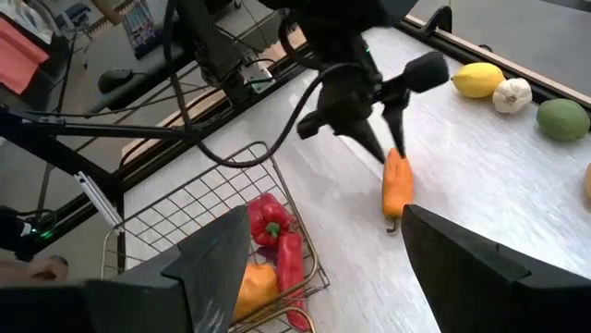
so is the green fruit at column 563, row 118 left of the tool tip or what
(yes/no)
No.
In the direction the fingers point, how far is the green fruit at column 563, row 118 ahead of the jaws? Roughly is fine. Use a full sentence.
Depth-wise, along the approach, the green fruit at column 563, row 118 lies in front of the fingers by 0.28 metres.
